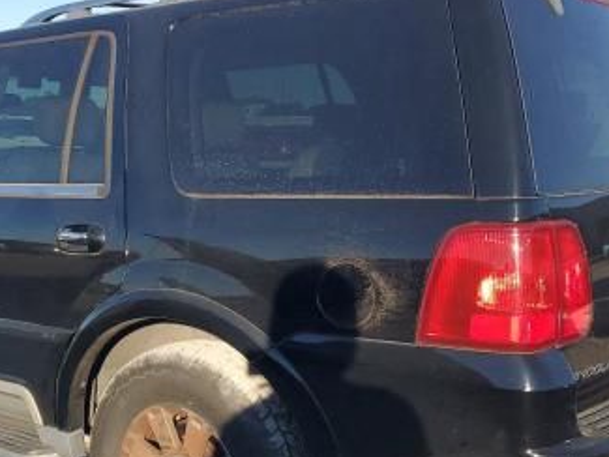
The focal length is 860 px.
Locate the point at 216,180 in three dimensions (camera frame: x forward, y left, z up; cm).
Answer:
(269, 28, 15)

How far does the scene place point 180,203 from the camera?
8.93 feet

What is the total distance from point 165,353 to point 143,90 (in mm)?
899

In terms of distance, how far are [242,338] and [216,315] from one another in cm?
11

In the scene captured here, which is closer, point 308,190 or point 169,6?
point 308,190

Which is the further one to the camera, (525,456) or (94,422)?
(94,422)

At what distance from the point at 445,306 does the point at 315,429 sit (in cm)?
55

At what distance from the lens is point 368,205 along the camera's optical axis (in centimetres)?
239

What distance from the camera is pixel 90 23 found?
10.4ft

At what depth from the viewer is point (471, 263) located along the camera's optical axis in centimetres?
225

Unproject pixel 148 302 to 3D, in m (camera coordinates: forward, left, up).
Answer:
(2.70, 0.49, -0.23)

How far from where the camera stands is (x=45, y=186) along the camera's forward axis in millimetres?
3098

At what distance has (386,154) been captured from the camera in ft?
7.87

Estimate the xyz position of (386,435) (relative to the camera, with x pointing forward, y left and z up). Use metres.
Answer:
(2.36, -0.22, -0.56)

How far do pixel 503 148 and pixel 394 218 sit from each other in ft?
1.06

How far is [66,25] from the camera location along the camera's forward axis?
325cm

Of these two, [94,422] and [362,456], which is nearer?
[362,456]

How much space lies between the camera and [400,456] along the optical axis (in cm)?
236

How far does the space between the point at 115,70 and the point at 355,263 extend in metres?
1.21

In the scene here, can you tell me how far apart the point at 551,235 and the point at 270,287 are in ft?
2.52

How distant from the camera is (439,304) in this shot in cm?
227
